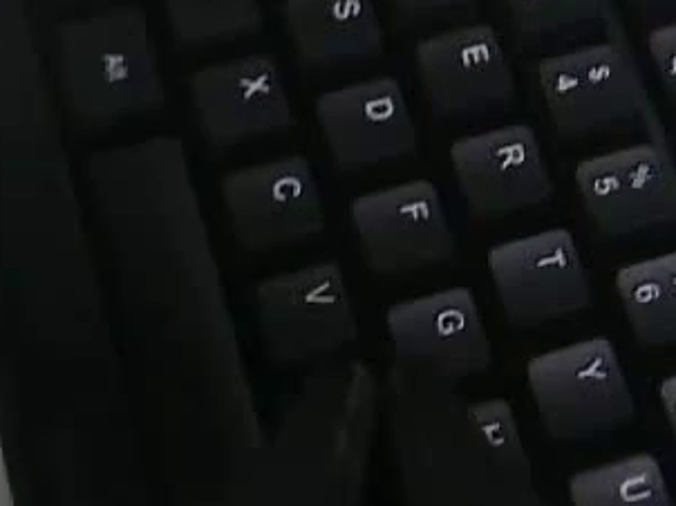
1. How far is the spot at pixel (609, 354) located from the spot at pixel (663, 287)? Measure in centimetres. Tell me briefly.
approx 1.5 cm
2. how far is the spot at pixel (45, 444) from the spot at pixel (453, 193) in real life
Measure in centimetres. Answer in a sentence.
I'd say 7.6 cm.
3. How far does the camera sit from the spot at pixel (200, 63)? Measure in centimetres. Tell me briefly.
Somewhere near 18.6 cm.
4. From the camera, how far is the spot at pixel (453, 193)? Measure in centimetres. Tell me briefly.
18.2 cm from the camera.
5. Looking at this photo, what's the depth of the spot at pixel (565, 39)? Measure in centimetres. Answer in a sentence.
The spot at pixel (565, 39) sits about 19.0 cm away.
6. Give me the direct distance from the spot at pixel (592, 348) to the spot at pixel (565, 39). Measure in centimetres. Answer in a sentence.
It's about 5.4 cm.
